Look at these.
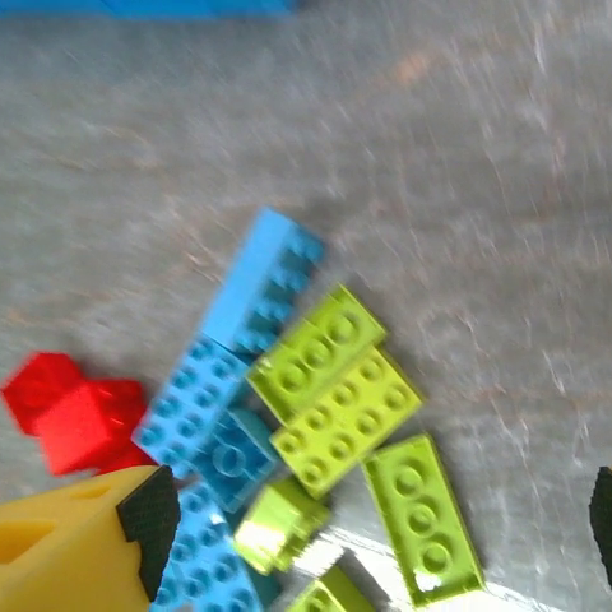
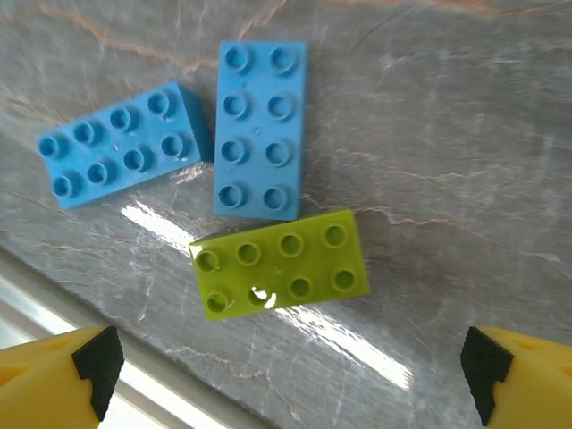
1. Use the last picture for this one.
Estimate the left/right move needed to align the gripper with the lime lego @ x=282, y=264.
Looks like 0.3 cm to the left.
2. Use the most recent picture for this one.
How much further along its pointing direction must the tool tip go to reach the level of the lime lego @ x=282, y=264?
That'd be 3.9 cm.
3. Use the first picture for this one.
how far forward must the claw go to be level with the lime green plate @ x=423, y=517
The lime green plate @ x=423, y=517 is 8.1 cm ahead.
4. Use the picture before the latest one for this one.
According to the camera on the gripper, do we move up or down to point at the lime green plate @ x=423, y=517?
Needs to go down.
